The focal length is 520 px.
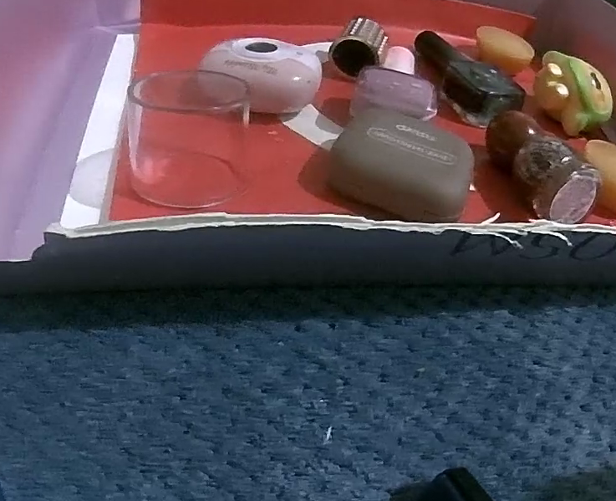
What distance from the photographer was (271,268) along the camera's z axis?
0.429 ft

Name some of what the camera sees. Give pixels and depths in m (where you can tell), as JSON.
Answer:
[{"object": "green toy", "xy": [576, 94], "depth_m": 0.234}, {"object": "grey-brown case", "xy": [400, 171], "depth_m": 0.164}, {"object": "purple cardboard tray", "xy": [16, 69], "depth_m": 0.161}, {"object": "glitter bottle", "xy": [542, 173], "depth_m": 0.179}, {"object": "clear glass cup", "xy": [187, 140]}, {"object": "blue textured cloth", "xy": [175, 395], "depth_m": 0.119}]

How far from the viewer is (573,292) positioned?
0.167 meters

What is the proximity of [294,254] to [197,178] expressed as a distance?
0.167 ft

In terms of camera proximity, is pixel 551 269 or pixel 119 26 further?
pixel 119 26

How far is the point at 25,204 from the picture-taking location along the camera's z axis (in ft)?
0.522

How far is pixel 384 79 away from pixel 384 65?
33 mm

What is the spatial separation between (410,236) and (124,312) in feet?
0.255

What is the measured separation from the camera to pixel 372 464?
0.113 m

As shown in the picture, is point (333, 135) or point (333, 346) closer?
point (333, 346)

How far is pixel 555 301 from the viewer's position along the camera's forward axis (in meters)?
0.161

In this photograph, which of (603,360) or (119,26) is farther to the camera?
(119,26)

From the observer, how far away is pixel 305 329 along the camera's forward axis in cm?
13.9

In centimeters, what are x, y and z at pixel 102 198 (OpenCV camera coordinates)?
(-6.9, -1.9, 16.6)

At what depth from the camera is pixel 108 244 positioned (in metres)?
0.107

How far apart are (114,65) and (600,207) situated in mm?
241

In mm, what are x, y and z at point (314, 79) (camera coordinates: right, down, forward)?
(5, -71, 209)

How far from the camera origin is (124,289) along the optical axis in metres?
0.137
